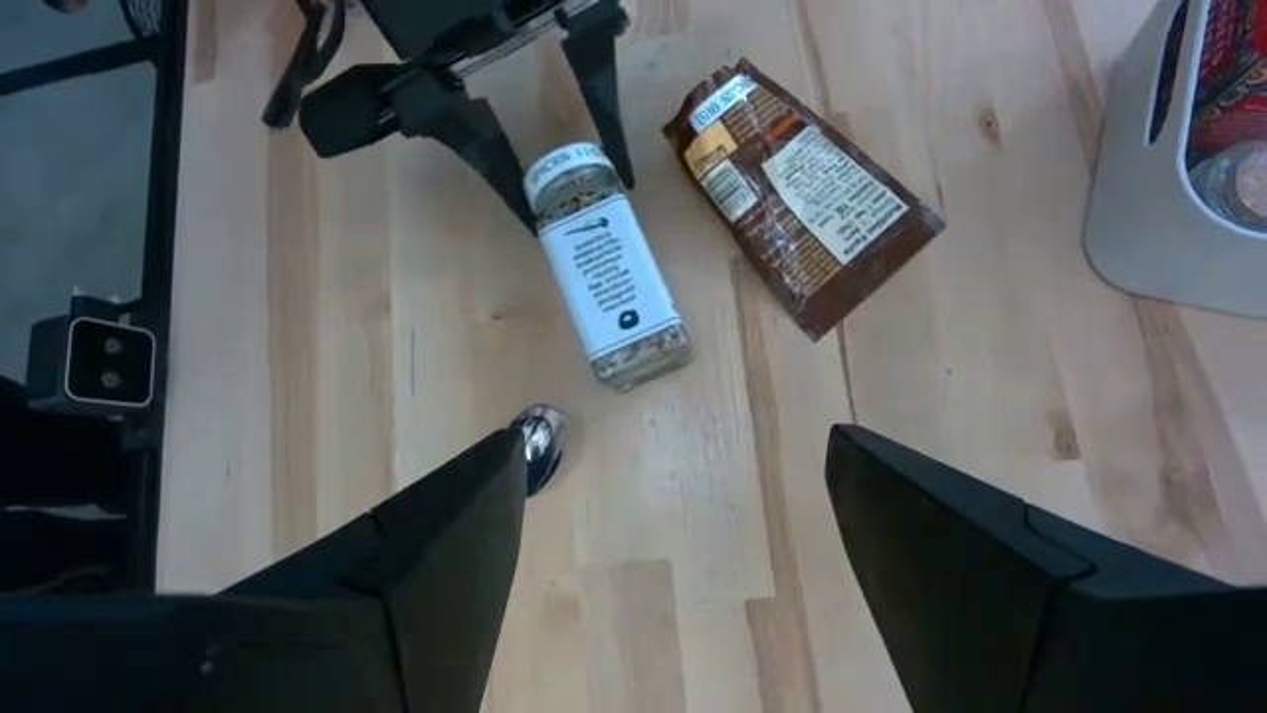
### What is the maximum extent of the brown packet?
0.120 m

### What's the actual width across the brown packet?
0.072 m

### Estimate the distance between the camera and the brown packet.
0.298 m

